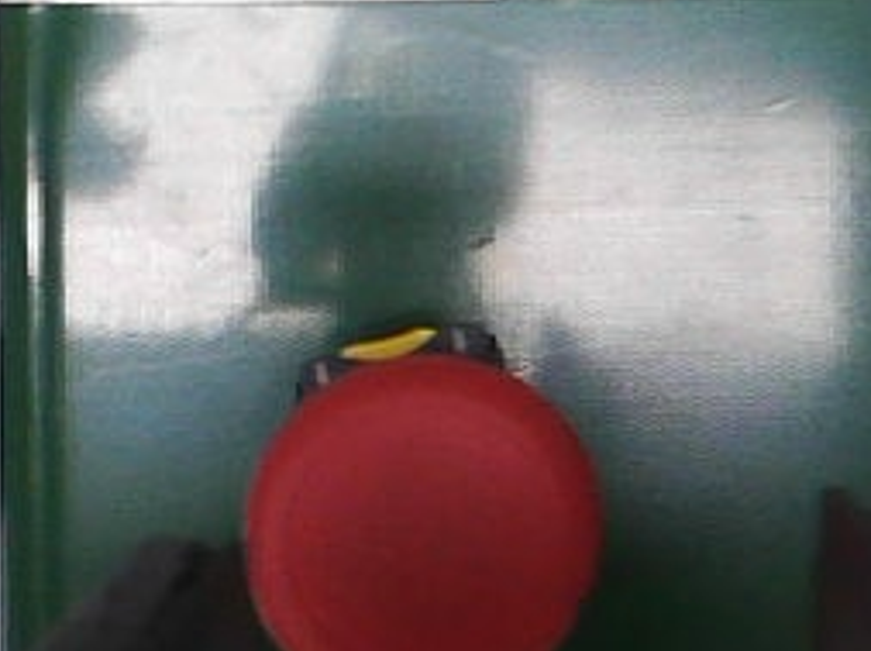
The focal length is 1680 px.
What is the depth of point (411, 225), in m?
0.25
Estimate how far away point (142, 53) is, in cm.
24.7
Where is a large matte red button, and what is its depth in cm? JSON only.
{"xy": [428, 497], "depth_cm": 17.9}
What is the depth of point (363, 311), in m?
0.25
